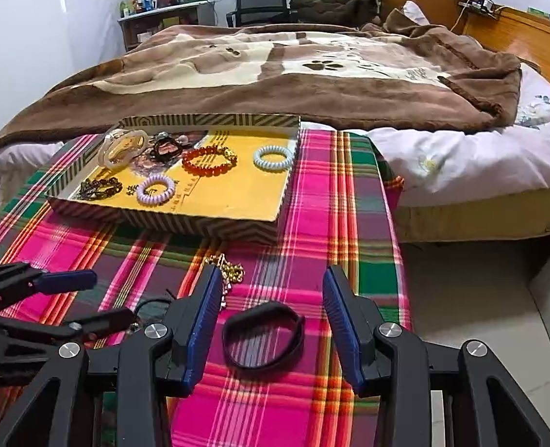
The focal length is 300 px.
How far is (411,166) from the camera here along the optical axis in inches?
20.48

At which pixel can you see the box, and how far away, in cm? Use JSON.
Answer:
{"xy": [195, 225], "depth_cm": 29.5}

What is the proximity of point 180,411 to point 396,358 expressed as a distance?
18.4 cm

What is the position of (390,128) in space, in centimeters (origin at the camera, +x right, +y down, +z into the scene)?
(24.7, -19.9, 58.2)

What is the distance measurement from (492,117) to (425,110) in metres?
0.21

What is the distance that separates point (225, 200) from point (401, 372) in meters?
0.30

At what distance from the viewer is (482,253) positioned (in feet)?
2.94

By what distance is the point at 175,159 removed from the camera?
0.41 metres

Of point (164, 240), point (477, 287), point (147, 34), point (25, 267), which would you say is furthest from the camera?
point (147, 34)

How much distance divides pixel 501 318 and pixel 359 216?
798 millimetres

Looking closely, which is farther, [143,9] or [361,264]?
[143,9]

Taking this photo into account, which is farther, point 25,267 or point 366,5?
point 366,5

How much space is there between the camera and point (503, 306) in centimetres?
73.6

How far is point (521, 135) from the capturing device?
21.89 inches

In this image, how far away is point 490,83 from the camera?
2.393 ft

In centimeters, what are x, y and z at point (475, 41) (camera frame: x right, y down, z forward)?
(115.8, -100.2, 116.8)

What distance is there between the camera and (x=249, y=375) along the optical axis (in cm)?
20.6

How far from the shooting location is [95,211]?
312 millimetres

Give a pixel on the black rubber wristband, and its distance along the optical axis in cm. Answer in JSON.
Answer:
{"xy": [264, 335], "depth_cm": 23.1}
